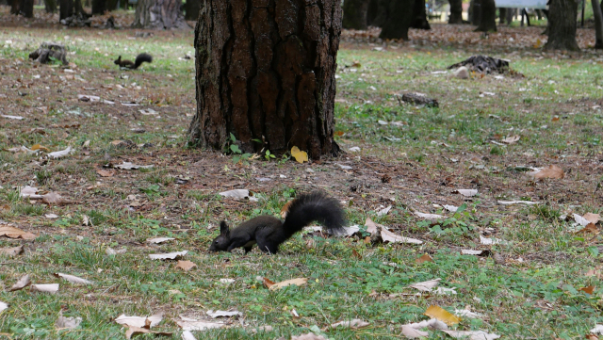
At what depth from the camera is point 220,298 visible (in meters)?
6.59

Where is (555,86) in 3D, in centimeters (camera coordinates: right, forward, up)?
(519, 2572, 171)

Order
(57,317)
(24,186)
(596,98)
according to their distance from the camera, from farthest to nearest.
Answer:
(596,98), (24,186), (57,317)

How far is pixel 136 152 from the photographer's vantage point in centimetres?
1263

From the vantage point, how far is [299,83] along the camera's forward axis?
11.9m

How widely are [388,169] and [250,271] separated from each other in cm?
534

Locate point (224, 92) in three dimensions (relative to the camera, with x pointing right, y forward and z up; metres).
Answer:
(-0.74, 12.09, 0.74)

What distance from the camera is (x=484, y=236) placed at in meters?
9.23

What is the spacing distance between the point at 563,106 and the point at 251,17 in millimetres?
10257

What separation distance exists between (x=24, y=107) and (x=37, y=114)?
0.42 metres

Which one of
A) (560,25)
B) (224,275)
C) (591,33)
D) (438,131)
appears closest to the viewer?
(224,275)

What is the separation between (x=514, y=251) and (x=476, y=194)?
2835 mm

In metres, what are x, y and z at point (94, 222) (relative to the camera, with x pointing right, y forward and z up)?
(-1.51, 9.17, -0.38)

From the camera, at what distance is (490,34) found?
5537 cm

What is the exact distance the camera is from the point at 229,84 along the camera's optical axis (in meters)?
12.0

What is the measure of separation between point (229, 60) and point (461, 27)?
5419 centimetres

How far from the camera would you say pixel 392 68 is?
102 feet

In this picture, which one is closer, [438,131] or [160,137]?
[160,137]

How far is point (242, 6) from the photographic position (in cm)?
1162

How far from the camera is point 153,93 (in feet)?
67.0

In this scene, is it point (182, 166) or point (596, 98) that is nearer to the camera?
point (182, 166)

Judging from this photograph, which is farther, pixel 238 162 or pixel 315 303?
pixel 238 162

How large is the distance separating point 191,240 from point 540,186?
4.33m
